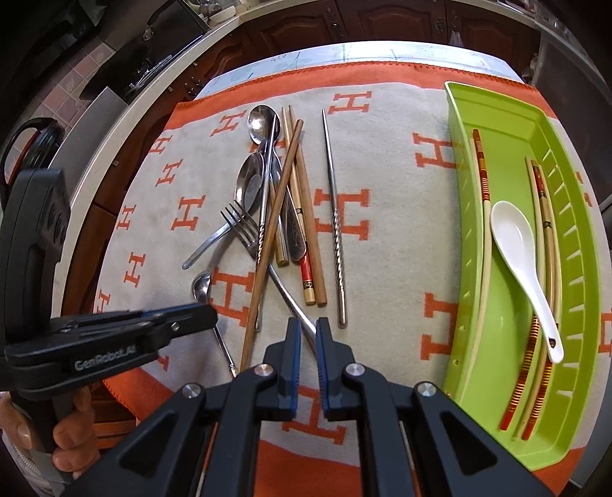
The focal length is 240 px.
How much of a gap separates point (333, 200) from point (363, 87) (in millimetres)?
174

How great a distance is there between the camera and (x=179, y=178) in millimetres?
266

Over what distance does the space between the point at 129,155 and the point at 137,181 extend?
11.1 centimetres

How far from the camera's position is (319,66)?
263 millimetres

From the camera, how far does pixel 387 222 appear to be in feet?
0.532

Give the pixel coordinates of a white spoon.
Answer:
(516, 244)

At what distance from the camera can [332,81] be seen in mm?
238

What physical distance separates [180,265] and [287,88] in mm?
273

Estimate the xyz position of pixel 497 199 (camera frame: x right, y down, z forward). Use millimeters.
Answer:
(153, -51, 136)

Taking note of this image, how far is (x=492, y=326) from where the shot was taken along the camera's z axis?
11.6cm

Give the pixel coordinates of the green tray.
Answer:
(497, 107)

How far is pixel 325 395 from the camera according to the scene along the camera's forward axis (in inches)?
2.83

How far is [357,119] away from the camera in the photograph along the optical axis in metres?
0.203

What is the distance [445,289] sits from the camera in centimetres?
13.6

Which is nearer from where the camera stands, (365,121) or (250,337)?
(250,337)

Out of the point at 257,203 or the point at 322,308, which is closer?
the point at 322,308

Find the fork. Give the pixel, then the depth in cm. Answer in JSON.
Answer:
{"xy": [245, 225], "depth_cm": 19.7}

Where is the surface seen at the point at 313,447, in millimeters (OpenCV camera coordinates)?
(5, 129, 126)

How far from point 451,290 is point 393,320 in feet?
0.149

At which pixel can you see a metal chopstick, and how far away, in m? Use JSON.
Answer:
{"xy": [335, 225], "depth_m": 0.170}

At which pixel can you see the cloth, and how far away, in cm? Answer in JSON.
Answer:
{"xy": [383, 160], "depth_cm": 17.9}

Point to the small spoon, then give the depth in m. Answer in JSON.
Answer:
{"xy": [202, 286], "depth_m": 0.195}

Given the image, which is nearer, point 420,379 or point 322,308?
point 420,379
